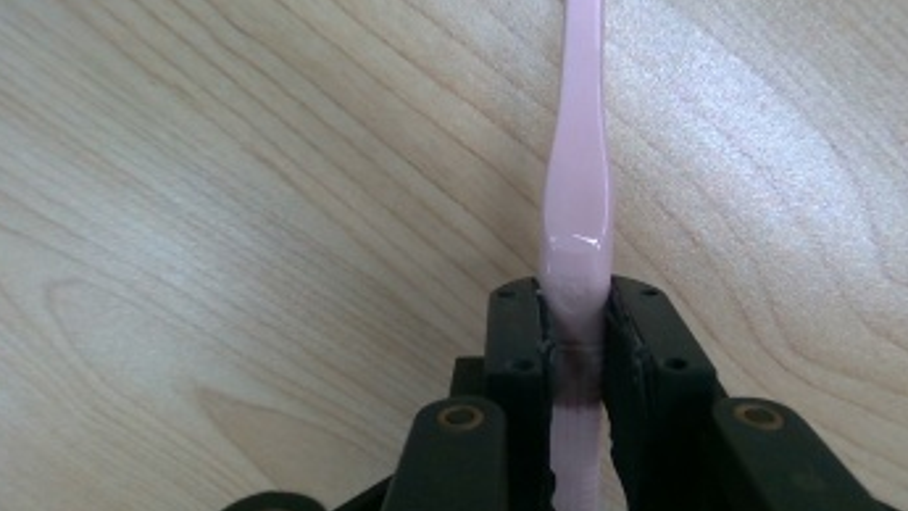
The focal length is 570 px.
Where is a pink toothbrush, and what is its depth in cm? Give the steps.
Pixel: (575, 269)
Endpoints: (543, 292), (606, 292)
Apparent size = 606 - 543 = 63 px
Real size ≈ 1.0 cm
Distance from the camera = focal length × real size / apparent size = 570 × 1.0 / 63 = 9.0 cm
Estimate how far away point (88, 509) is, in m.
0.146
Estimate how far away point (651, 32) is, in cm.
11.5
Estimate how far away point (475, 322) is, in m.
0.131
